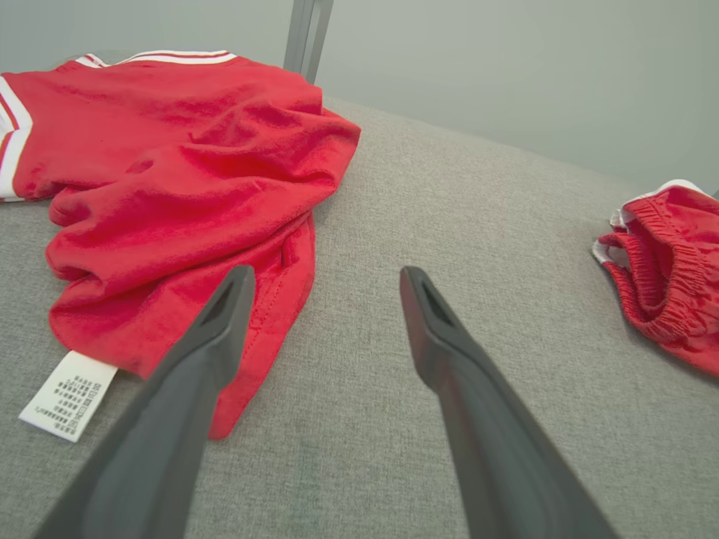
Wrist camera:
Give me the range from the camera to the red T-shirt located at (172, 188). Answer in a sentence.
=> The red T-shirt located at (172, 188) sits about 16.8 cm away.
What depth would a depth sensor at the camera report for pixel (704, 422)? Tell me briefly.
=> 23.6 cm or so.
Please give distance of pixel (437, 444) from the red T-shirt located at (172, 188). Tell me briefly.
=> Around 17.6 cm.
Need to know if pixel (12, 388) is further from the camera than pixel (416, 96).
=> nope
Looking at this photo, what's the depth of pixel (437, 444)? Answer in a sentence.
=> The camera is 17.7 cm from pixel (437, 444).
